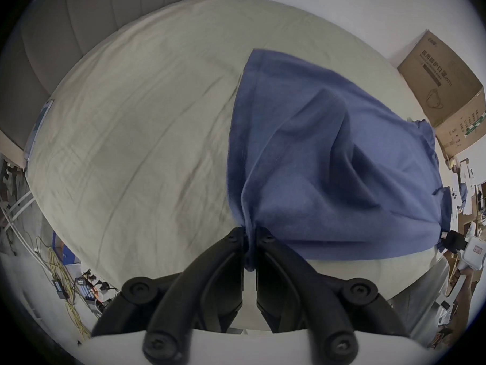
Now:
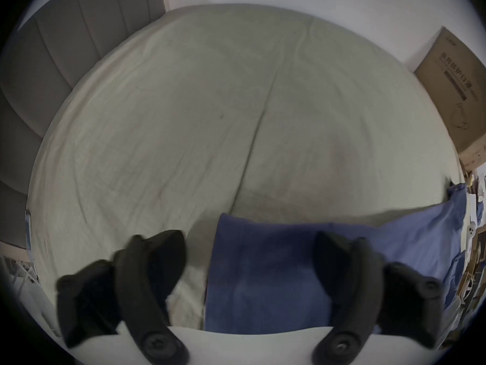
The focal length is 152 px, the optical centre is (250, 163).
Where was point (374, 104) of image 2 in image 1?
[336, 52]
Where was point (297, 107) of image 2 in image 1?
[287, 39]
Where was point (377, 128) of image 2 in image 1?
[335, 58]
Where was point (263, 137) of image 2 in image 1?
[271, 41]
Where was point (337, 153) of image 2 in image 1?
[307, 53]
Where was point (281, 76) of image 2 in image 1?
[280, 30]
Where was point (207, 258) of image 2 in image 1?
[245, 60]
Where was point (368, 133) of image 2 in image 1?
[327, 56]
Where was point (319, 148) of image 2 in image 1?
[297, 49]
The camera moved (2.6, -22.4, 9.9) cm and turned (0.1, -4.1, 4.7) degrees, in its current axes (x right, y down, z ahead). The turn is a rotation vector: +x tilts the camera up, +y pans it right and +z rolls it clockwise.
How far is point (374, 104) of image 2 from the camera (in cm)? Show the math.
Same point in image 1: (336, 52)
Lens distortion: too large to triangulate
Depth ≈ 18.1 cm
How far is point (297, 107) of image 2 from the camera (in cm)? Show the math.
Same point in image 1: (287, 39)
Lens distortion: too large to triangulate
Depth ≈ 15.7 cm
